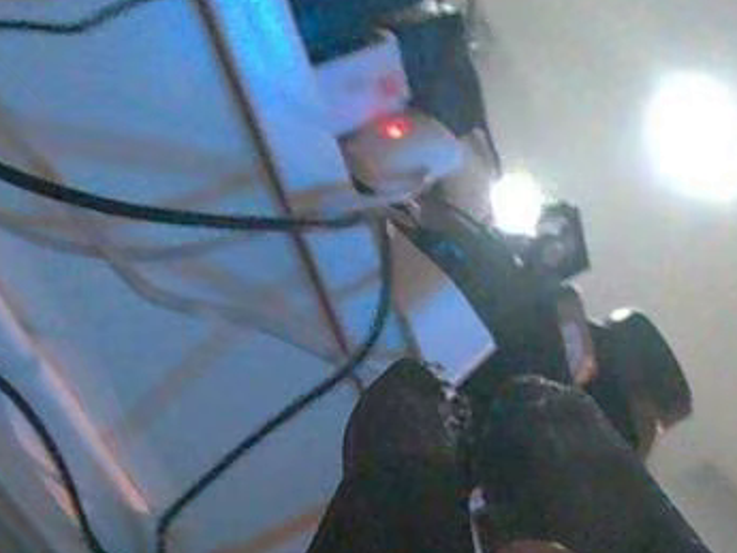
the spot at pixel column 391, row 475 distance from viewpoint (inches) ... 3
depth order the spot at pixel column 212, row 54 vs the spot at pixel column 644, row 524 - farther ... spot at pixel column 212, row 54
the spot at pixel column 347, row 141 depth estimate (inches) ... 20
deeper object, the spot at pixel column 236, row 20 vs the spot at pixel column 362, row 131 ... spot at pixel column 362, row 131
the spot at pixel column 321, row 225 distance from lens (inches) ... 18
